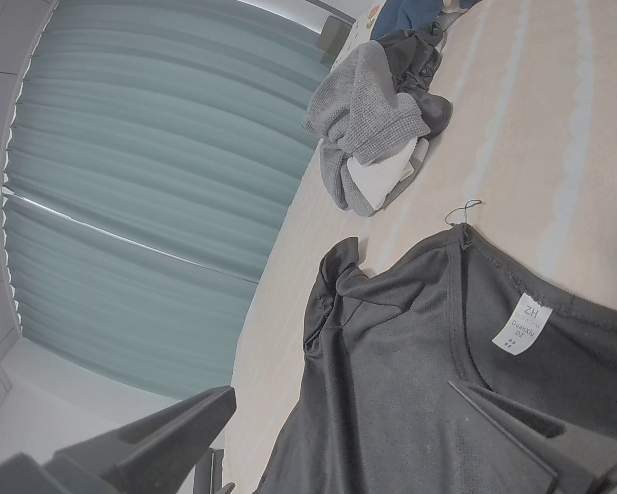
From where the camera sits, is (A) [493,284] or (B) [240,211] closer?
(A) [493,284]

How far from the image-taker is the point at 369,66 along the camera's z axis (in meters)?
0.24

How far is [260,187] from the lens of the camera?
1.50m

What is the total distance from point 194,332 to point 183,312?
21.0 centimetres

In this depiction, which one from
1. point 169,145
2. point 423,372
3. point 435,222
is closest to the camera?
point 423,372

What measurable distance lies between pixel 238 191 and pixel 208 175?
21.8 centimetres

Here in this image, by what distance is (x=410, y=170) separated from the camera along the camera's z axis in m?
0.23

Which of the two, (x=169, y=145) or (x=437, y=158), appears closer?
(x=437, y=158)

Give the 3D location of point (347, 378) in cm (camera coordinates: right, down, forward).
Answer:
(3.7, 13.3, 20.7)

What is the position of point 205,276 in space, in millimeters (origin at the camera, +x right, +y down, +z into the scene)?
(-764, 201, 1635)

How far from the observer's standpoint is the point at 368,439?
0.15 metres

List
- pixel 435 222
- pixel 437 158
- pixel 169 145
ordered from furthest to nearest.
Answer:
pixel 169 145 > pixel 437 158 > pixel 435 222

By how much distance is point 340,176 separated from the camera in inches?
13.68

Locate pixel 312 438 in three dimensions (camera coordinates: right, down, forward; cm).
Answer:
(-0.1, 21.6, 20.9)

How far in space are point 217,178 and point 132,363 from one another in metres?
1.87

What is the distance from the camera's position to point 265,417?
415mm

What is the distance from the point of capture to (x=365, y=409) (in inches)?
6.69

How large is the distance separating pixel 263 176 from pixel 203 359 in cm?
166.1

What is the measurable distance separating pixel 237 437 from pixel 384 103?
921mm

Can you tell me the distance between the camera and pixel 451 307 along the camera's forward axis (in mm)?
130

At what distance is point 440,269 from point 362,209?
0.17m

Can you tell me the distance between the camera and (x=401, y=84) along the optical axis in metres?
0.27

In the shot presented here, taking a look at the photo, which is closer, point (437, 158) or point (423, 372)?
point (423, 372)
